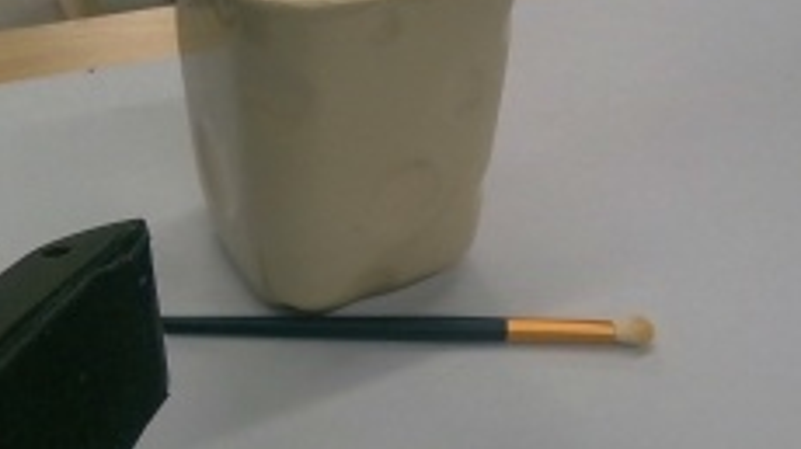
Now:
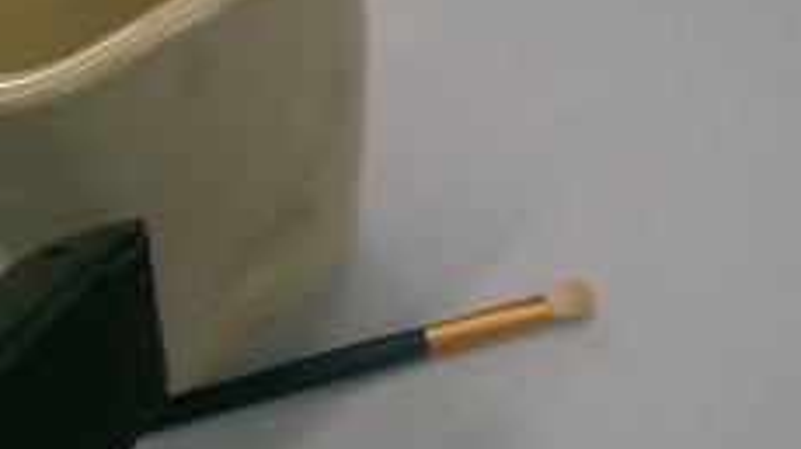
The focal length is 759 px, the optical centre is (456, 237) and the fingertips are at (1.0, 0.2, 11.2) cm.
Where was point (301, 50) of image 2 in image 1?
[459, 42]
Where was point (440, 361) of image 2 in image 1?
[515, 350]
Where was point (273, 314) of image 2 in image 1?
[394, 277]
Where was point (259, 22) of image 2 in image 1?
[438, 11]
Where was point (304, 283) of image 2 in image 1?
[426, 259]
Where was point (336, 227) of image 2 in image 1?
[456, 219]
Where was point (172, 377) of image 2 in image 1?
[309, 287]
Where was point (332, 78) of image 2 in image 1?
[474, 72]
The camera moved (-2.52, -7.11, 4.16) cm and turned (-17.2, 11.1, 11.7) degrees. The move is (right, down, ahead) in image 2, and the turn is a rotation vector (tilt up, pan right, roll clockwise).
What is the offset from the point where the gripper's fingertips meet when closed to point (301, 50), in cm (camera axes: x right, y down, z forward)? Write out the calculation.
Same point in image 1: (459, 42)
Lens distortion: small
Without the rotation = (459, 42) rotated by (17.2, -11.1, -11.7) degrees = (227, -217)
Parallax in y = -217 − 50 = -267 px
Pixels from centre = -217 − 237 = -454 px
Depth = (focal length × move down − pixels from centre × move ahead) ÷ parallax = (759 × (-7.11) − (-454) × 4.16) ÷ (-267) = (-5396.49 − (-1888.64)) ÷ (-267) = -3507.85 ÷ (-267) = 13.1 cm
Right of the camera = (x − centre x) × depth ÷ focal length = (301 − 456) × 13.1 ÷ 759 = -2.7 cm
Down from the camera = (y − centre y) × depth ÷ focal length = (50 − 237) × 13.1 ÷ 759 = -3.2 cm
Offset = (right, down, depth) − fingertips = (-2.7, -3.2, 13.1) − (1.0, 0.2, 11.2) = (-3.7, -3.4, 1.9) cm
Between the fingers? no
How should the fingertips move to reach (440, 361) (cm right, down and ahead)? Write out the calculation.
Same point in image 1: (515, 350)
Lens distortion: small
Without the rotation = (515, 350) rotated by (17.2, -11.1, -11.7) degrees = (366, 122)
Parallax in y = 122 − 361 = -239 px
Pixels from centre = 122 − 237 = -115 px
Depth = (focal length × move down − pixels from centre × move ahead) ÷ parallax = (759 × (-7.11) − (-115) × 4.16) ÷ (-239) = (-5396.49 − (-478.4)) ÷ (-239) = -4918.09 ÷ (-239) = 20.6 cm
Right of the camera = (x − centre x) × depth ÷ focal length = (440 − 456) × 20.6 ÷ 759 = -0.4 cm
Down from the camera = (y − centre y) × depth ÷ focal length = (361 − 237) × 20.6 ÷ 759 = 3.4 cm
Offset = (right, down, depth) − fingertips = (-0.4, 3.4, 20.6) − (1.0, 0.2, 11.2) = (-1.4, 3.2, 9.4) cm
Between the fingers? no
